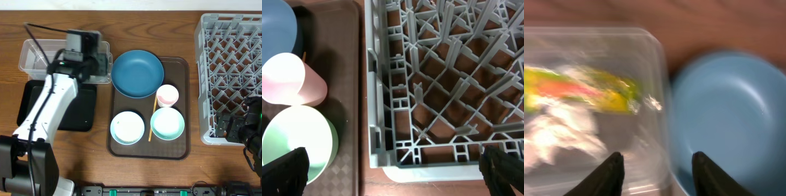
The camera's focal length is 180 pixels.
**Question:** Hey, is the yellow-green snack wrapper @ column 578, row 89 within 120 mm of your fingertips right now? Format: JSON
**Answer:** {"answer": false}

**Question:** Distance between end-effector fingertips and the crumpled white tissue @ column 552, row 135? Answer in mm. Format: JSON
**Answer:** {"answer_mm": 158}

